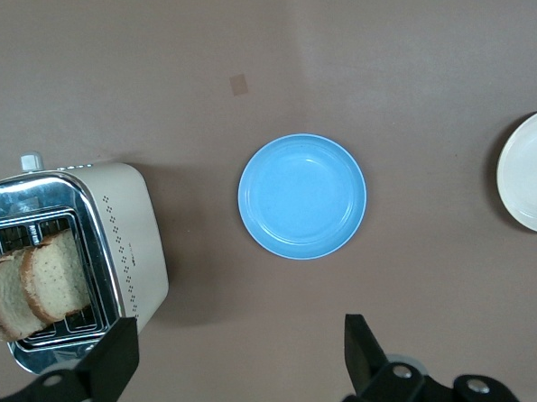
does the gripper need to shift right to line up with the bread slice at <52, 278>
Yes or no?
No
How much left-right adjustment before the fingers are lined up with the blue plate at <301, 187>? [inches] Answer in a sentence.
The lateral move that lines the hand up with the blue plate at <301, 187> is 2.6 inches to the right.
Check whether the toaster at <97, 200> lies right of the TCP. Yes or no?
No
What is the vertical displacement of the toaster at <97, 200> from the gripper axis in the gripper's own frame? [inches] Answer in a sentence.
In the wrist camera image, the vertical offset of the toaster at <97, 200> from the gripper's pointing line is 1.1 inches up.
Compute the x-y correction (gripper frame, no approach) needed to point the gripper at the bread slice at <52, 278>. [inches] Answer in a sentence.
The gripper should go 9.1 inches to the left and 2.3 inches down.
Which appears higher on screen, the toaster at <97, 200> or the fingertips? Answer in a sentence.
In the shot, the toaster at <97, 200> appears higher than the fingertips.
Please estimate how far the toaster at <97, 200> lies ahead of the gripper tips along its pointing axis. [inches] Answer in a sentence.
The along-axis distance from the fingertips to the toaster at <97, 200> works out to 9.8 inches.
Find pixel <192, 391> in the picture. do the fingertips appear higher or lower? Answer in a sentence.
In the picture, the fingertips appear higher than pixel <192, 391>.
